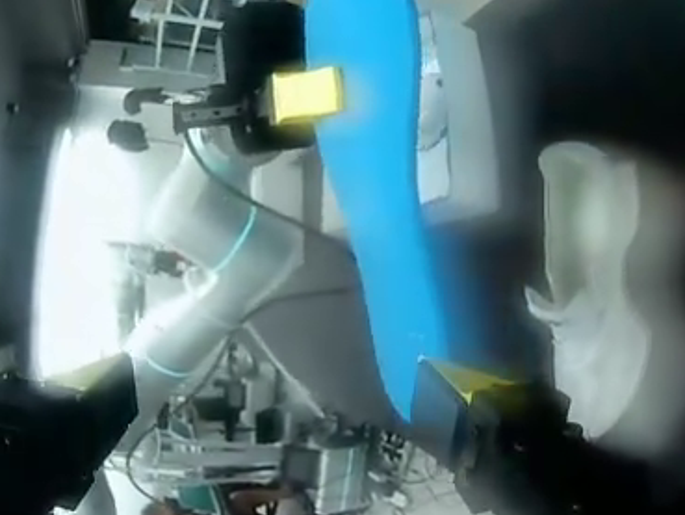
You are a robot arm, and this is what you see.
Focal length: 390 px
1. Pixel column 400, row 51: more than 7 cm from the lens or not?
yes
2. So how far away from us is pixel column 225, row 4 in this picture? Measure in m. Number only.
3.385
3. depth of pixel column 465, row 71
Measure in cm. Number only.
50.1
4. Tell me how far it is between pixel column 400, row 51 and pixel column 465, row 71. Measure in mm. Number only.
449
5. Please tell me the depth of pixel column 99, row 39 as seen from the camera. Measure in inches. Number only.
152.9
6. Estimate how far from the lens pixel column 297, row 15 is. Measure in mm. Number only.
245
